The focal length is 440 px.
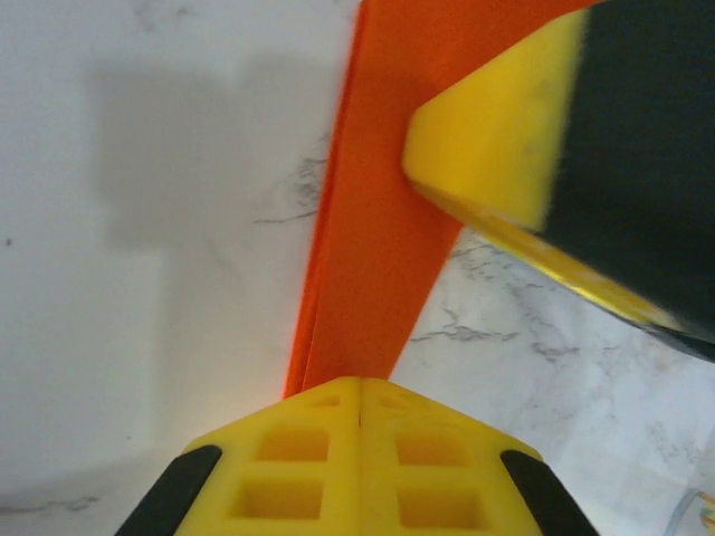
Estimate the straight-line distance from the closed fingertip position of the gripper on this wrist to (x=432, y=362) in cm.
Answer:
2.7

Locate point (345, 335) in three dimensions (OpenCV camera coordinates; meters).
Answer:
(-0.002, 0.015, 0.095)

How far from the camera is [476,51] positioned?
0.352ft

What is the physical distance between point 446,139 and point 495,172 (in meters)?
0.016

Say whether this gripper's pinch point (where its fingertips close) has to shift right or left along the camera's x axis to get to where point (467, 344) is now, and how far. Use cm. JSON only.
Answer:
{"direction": "right", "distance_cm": 3.0}

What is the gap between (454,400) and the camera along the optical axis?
0.395 feet

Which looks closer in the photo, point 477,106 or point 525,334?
point 477,106

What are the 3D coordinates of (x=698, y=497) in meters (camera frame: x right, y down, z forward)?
(0.193, 0.130, 0.245)

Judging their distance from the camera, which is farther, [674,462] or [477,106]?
[674,462]

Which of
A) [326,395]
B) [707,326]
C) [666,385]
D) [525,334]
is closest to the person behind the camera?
[707,326]

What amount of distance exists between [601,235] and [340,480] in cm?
5.1

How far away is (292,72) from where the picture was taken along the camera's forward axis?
82 mm

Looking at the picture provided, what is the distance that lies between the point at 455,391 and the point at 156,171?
3.63 inches

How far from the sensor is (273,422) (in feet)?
0.233

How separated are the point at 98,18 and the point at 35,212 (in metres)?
0.030

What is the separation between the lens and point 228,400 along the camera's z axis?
0.083 metres

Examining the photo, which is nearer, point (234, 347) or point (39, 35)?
point (39, 35)

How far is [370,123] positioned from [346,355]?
5.0cm

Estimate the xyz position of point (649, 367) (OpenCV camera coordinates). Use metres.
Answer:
(0.134, 0.046, 0.197)

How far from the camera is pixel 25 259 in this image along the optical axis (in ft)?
0.204

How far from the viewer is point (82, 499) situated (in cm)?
7.0

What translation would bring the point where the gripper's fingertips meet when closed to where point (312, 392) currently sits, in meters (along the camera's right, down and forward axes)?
(-0.009, -0.006, -0.013)

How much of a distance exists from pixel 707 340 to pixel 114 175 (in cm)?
9.4

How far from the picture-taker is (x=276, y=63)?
3.15 inches

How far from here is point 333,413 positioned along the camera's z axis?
0.074 metres

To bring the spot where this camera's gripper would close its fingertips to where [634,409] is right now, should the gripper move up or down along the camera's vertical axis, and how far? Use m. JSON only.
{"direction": "down", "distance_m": 0.034}

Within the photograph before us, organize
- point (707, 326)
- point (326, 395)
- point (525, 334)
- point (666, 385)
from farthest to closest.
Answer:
point (666, 385) → point (525, 334) → point (326, 395) → point (707, 326)
